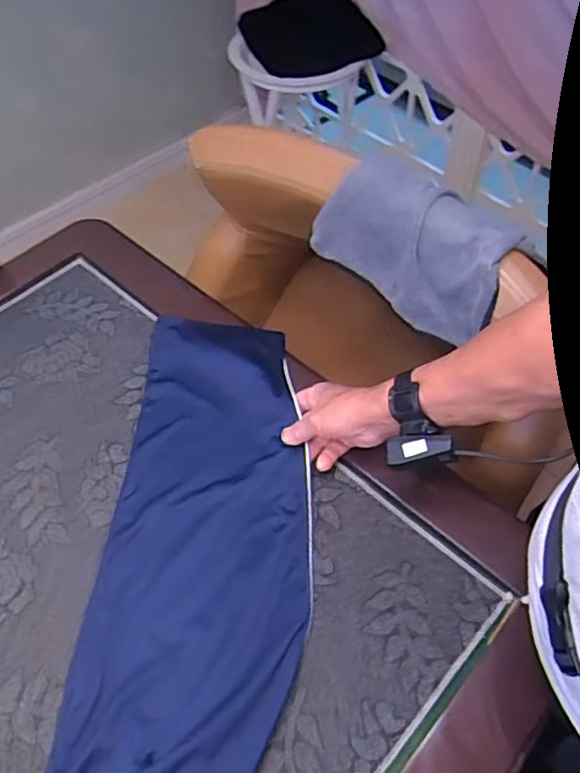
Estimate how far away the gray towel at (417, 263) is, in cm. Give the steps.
Edges: (321, 209), (494, 309)
Actual size ≈ 23.6 cm
Apparent size = √((494 - 321)² + (309 - 209)²) = 200 px
Focal length ≈ 620 px
Distance from the camera = focal length · actual size / apparent size = 620 · 23.6 / 200 = 73.2 cm
